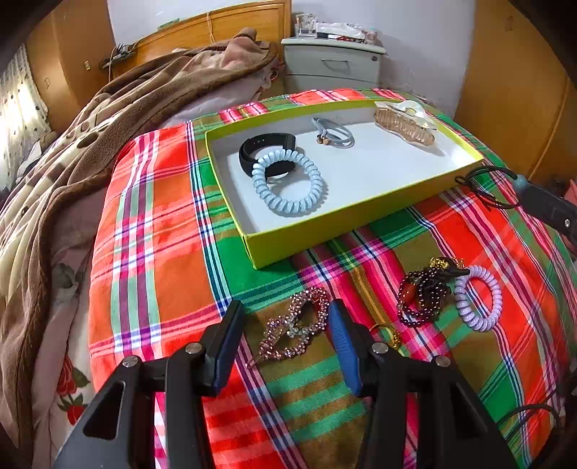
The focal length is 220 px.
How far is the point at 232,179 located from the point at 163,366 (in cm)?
16.2

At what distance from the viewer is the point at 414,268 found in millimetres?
133

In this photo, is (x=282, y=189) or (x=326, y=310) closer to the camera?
(x=326, y=310)

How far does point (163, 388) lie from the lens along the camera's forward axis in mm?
63

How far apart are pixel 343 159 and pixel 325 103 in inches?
3.32

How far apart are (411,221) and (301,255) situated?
0.309 ft

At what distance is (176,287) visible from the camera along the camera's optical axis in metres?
0.133

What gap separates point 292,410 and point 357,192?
0.529ft

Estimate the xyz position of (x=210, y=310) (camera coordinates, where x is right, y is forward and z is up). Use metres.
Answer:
(-0.045, 0.124, -0.037)

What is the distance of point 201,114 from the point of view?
0.408 metres

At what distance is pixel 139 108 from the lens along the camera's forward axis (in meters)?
0.328

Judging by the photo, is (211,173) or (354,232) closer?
(354,232)

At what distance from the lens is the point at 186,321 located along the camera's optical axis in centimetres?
12.0

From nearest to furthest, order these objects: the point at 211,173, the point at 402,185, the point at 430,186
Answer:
1. the point at 430,186
2. the point at 402,185
3. the point at 211,173

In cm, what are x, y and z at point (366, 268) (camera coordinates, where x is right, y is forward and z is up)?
(5.2, 13.5, -1.3)

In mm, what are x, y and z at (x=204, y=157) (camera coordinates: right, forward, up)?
(-87, 214, 98)

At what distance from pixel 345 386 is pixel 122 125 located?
523 mm

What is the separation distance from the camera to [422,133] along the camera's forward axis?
19.6cm

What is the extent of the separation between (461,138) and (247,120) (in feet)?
0.835

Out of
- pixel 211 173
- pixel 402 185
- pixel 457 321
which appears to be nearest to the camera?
pixel 457 321

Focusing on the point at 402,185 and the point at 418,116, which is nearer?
the point at 402,185

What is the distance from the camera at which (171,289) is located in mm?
132

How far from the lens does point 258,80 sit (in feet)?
1.827
